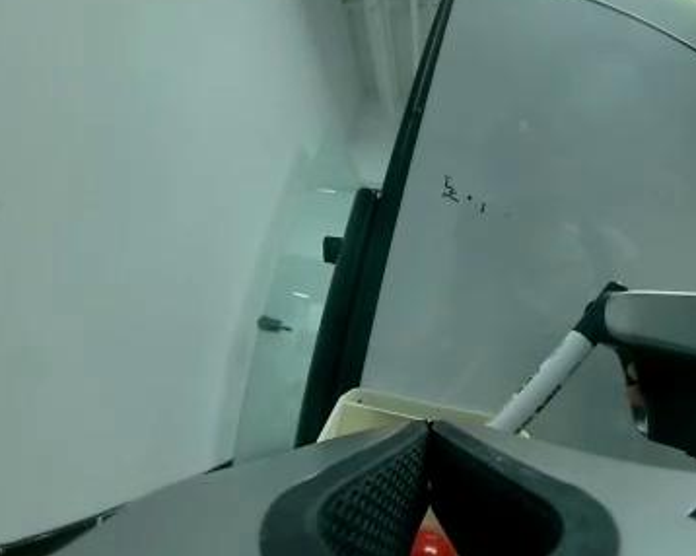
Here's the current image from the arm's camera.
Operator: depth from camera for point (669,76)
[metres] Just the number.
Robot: 0.247
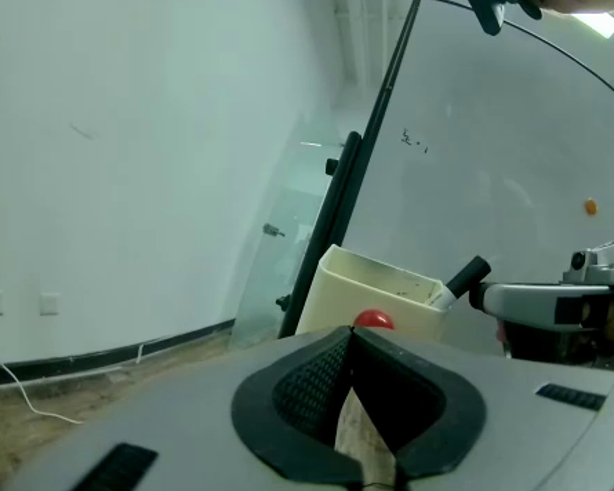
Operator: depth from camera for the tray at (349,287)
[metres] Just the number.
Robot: 0.158
